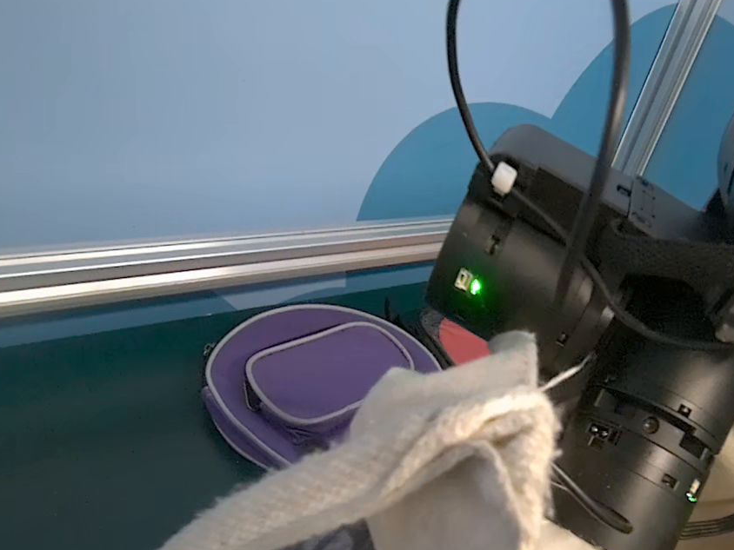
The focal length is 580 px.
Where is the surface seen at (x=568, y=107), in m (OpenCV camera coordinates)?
(0.237, -0.180, 0.693)

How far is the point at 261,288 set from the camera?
554 millimetres

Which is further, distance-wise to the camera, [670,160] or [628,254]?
[670,160]

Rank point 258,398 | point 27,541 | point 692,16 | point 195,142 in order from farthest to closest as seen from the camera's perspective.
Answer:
point 692,16 > point 195,142 > point 258,398 > point 27,541

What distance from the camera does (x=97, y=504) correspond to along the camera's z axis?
1.246 feet

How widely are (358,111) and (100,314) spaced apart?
259 millimetres

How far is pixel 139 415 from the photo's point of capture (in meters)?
0.436

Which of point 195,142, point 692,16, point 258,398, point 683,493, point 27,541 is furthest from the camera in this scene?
point 692,16

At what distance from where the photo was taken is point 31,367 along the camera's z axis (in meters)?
0.451

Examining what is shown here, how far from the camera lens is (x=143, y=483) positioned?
0.395 meters

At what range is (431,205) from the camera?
655 millimetres

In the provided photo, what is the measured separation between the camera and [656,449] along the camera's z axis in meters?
0.172

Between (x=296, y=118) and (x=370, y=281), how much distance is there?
0.151 meters

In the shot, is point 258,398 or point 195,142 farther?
point 195,142

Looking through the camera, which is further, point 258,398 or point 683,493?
point 258,398

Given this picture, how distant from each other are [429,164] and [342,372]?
0.246 m

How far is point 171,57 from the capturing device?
0.478 meters

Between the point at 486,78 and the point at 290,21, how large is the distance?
0.208 m

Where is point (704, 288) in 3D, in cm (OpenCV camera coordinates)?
(10.3, 0.3, 16.4)

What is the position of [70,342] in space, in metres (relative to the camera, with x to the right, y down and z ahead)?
(-0.202, 0.051, 0.474)

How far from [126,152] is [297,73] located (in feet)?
0.451

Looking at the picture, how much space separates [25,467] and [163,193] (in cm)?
21.4

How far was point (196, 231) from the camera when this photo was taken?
546mm
